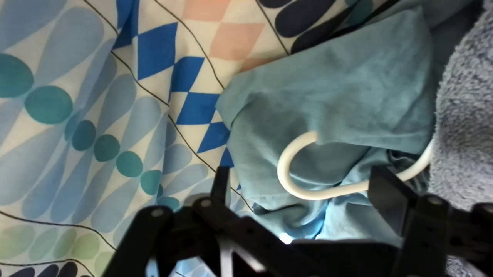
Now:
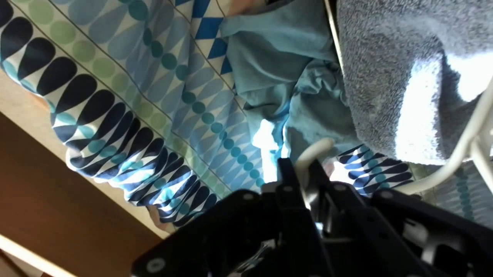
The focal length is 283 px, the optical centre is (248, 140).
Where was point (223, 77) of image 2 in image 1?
hidden
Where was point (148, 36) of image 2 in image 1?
[86, 132]
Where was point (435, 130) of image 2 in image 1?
out of view
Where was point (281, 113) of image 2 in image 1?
[311, 222]
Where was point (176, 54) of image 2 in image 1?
[142, 154]
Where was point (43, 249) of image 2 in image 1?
out of view
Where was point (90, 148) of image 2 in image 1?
out of view
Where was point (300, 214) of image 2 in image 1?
on the gripper
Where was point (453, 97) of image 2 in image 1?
out of view
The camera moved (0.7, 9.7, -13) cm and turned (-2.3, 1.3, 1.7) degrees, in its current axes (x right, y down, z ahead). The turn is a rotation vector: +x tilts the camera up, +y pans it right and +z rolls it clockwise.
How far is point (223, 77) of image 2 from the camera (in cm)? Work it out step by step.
Same point in image 1: hidden, so can't triangulate
Depth by eye ≈ 34.7 cm
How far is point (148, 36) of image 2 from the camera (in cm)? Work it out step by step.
Same point in image 1: (86, 132)
Lens distortion: small
With the camera's turn undone = (86, 132) rotated by (2.3, -1.3, -1.7) degrees = (77, 125)
Parallax in y = 125 − 36 = 89 px
Pixels from centre = 125 − 140 = -15 px
Depth = (focal length × move down − pixels from centre × move ahead) / parallax = (283 × 9.7 − (-15) × (-13)) / 89 = (2745.1 − 195) / 89 = 2550.1 / 89 = 28.7 cm
